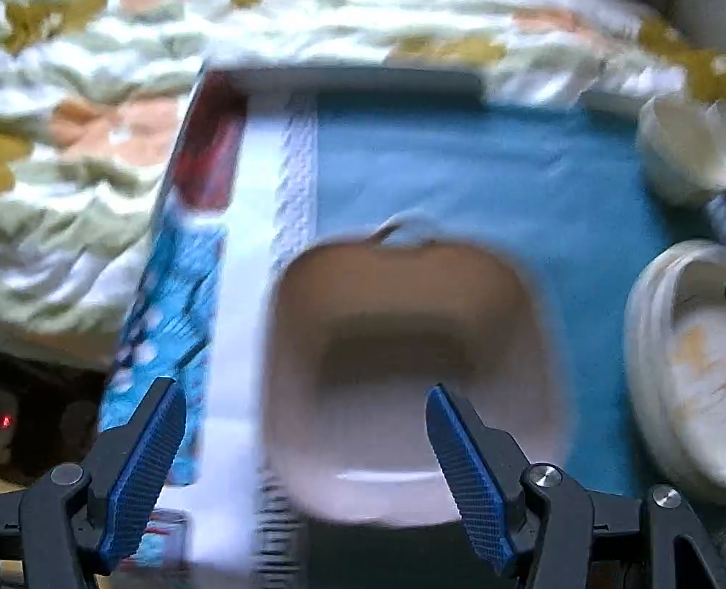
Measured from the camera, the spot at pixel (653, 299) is 10.1 in away.
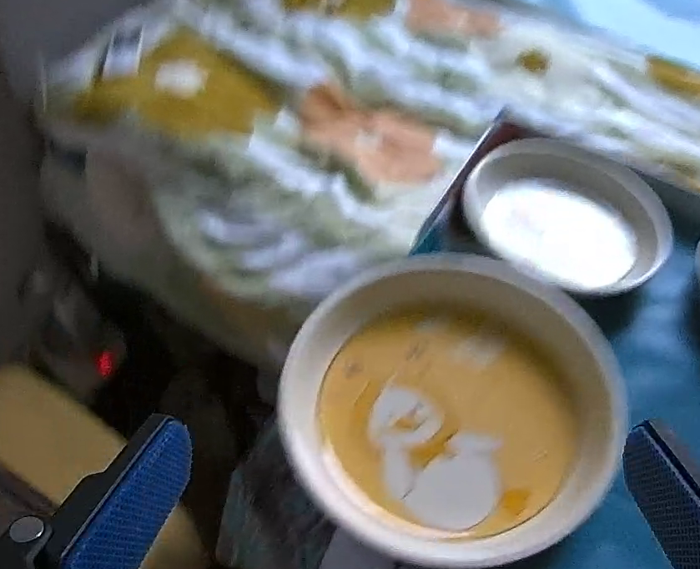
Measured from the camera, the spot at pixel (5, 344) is 35.5 in away.
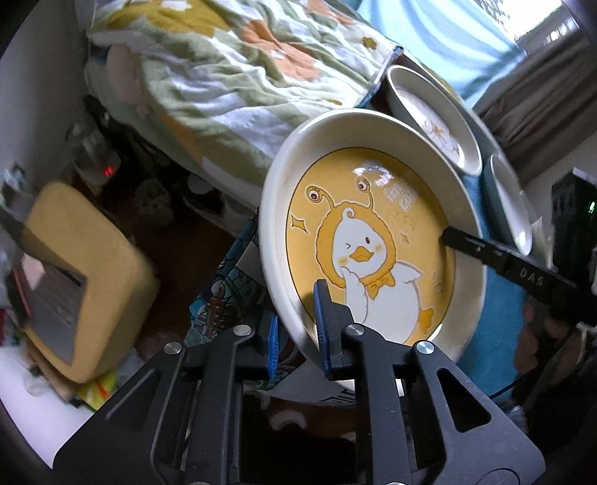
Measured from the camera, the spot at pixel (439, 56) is 35.0 in away.
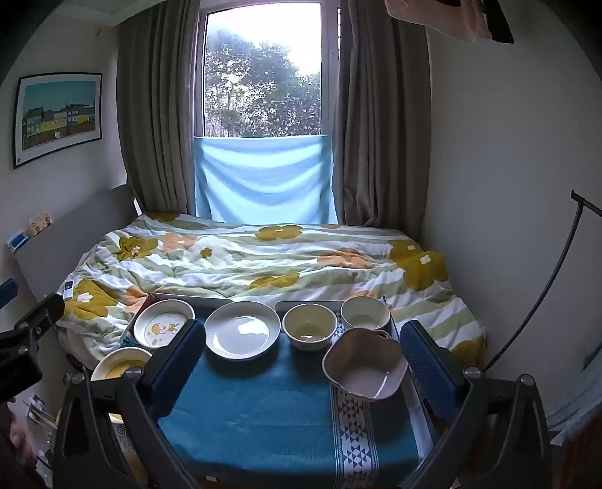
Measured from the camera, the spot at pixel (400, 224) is 59.9 in away.
